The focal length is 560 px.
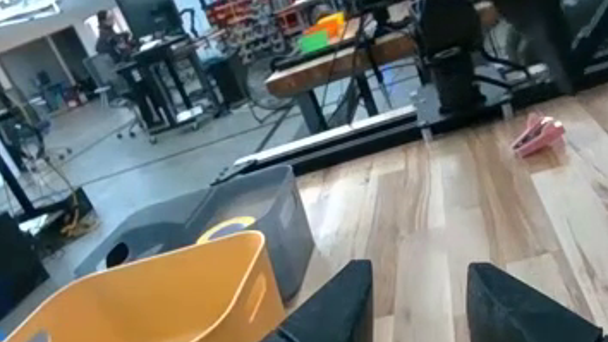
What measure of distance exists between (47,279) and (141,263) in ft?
11.219

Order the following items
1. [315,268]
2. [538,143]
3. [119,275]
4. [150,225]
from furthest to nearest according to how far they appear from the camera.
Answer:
[150,225] > [538,143] > [315,268] > [119,275]

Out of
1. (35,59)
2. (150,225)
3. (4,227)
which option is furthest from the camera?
(35,59)

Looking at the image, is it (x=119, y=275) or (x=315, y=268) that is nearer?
(x=119, y=275)

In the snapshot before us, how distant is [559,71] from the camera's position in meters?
0.268

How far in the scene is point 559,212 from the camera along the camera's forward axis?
0.446m

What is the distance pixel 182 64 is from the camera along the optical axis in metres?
5.329

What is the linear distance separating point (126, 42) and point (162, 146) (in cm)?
96.3

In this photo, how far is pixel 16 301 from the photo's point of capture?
10.890ft

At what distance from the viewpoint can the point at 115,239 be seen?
0.598 metres

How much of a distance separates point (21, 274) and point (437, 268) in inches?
137.79

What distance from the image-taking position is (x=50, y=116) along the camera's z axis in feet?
16.665

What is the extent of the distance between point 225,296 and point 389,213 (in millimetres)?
196

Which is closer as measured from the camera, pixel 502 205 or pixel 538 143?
pixel 502 205

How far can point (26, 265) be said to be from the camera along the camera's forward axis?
349.7 centimetres

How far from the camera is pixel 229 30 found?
5089 mm

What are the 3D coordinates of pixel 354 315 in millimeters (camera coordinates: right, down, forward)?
(7, 21, 79)

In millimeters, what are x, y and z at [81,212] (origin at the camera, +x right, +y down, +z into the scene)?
(-1550, 299, 4133)

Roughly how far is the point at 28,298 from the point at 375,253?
11.021ft

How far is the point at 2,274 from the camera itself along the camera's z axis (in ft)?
10.885

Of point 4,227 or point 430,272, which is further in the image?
point 4,227

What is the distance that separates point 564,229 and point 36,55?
5.277 metres

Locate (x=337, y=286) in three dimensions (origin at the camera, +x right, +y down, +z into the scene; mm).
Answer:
(6, 19, 92)
